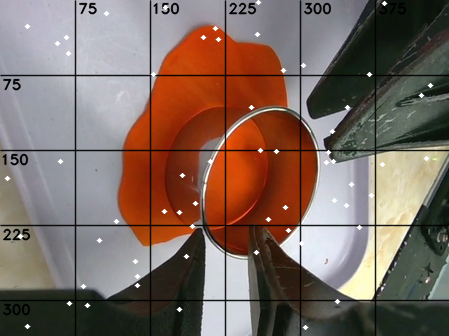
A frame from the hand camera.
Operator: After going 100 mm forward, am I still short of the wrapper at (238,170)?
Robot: No
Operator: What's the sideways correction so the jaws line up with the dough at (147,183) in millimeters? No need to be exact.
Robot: 39 mm to the left or so.
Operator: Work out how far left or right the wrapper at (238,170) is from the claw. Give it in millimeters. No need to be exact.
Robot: Maybe 4 mm to the right.
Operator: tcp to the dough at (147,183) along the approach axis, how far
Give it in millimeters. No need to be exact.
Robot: Close to 24 mm.
